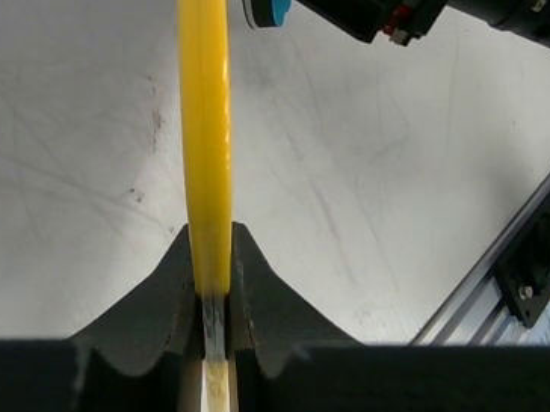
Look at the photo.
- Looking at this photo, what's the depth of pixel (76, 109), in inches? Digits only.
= 12
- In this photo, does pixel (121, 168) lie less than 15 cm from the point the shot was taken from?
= Nope
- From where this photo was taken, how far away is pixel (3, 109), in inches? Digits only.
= 11
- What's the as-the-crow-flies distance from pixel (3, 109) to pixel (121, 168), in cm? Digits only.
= 7
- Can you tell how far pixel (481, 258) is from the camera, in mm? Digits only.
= 558
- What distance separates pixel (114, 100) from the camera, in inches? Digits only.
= 13
